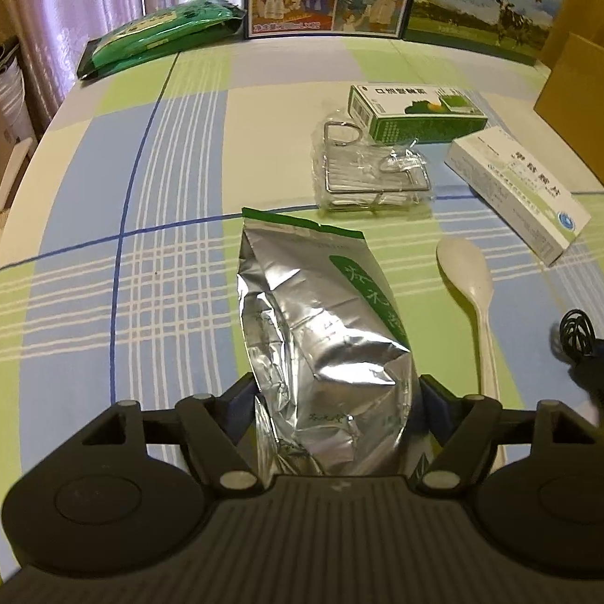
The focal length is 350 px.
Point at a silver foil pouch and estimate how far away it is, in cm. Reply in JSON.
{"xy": [325, 340], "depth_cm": 12.6}
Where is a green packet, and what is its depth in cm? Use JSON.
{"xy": [186, 26], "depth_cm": 29.2}
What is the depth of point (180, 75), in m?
0.29
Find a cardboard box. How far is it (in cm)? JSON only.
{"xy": [499, 168], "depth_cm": 23.6}
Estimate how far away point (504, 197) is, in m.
0.23
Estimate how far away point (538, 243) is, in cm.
22.7
